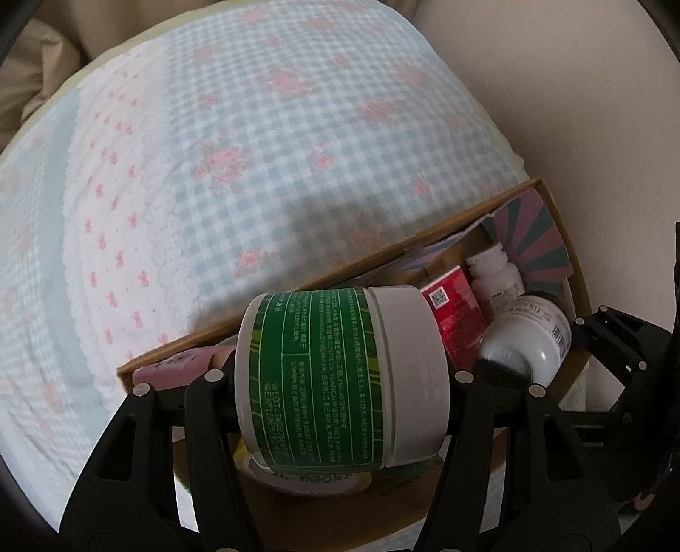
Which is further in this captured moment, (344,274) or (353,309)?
(344,274)

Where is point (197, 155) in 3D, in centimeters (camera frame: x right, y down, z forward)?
(-13.6, -10.4, 21.0)

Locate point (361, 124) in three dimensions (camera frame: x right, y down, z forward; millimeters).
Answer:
(23, -140, 238)

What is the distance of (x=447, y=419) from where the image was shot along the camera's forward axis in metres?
0.06

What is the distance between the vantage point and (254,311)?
8.4 cm

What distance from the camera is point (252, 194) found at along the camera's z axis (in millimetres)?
212

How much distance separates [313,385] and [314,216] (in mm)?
167

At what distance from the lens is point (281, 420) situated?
63 millimetres

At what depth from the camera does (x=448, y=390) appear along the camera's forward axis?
0.221 ft

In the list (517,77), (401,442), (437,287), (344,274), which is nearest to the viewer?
(401,442)

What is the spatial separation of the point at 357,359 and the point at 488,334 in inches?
3.79

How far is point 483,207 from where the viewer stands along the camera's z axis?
135 mm

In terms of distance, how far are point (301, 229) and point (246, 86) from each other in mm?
184

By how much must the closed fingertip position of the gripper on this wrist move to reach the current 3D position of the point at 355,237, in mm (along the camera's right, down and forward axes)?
(15, -56, 89)

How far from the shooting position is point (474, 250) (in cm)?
23.1

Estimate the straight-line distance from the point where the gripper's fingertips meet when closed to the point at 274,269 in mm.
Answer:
96

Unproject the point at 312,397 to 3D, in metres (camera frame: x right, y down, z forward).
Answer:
(-0.007, 0.038, 0.066)

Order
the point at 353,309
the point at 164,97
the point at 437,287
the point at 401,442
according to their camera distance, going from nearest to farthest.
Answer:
the point at 401,442 < the point at 353,309 < the point at 437,287 < the point at 164,97

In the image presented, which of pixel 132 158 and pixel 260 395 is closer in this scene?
pixel 260 395

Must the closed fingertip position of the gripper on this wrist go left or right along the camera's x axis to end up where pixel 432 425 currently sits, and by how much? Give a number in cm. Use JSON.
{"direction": "right", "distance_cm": 2.9}

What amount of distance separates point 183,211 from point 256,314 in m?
0.17

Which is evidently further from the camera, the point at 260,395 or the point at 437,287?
the point at 437,287

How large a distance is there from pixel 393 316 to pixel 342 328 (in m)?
0.02

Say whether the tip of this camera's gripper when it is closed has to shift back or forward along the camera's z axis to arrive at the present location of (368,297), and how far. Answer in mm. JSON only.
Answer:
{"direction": "back", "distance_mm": 41}

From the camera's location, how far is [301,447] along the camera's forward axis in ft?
0.20

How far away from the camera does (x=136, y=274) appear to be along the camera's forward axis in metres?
0.19

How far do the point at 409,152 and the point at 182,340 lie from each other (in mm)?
248
